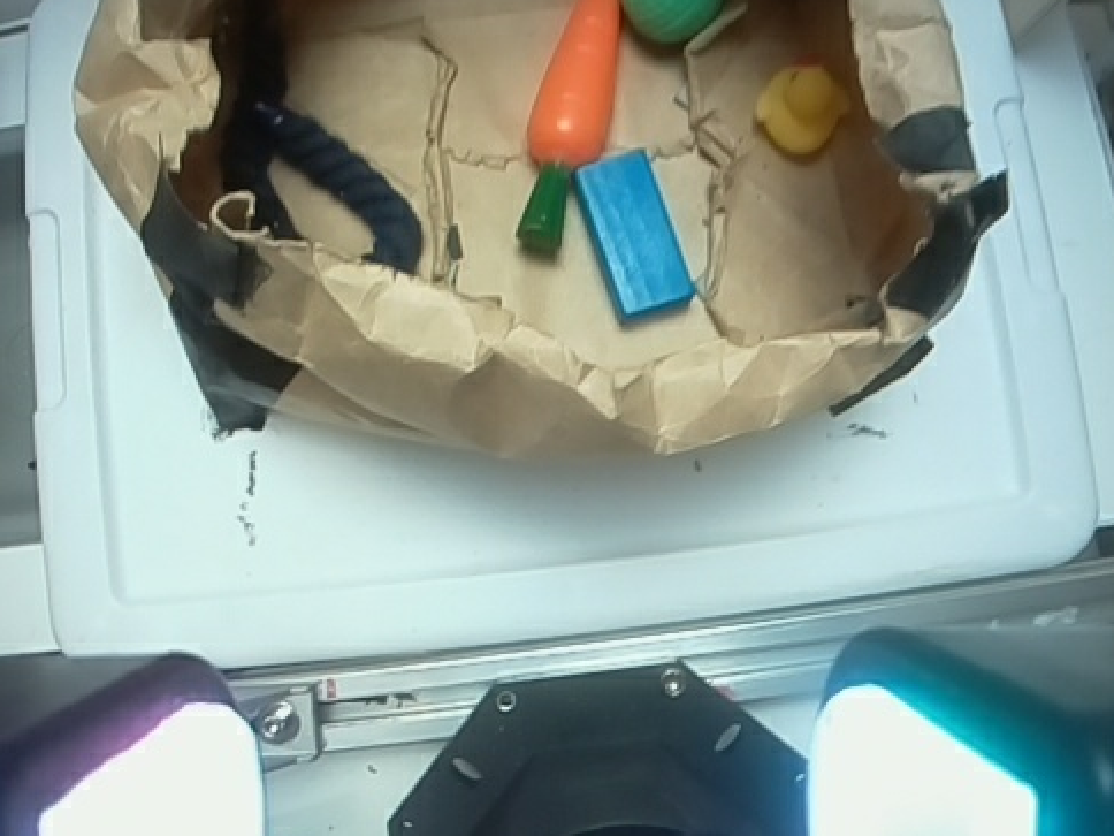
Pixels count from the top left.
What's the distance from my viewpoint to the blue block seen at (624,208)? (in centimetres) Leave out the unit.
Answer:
28.6
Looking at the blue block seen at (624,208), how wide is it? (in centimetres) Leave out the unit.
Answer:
3.0
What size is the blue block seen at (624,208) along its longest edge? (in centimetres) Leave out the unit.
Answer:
6.0
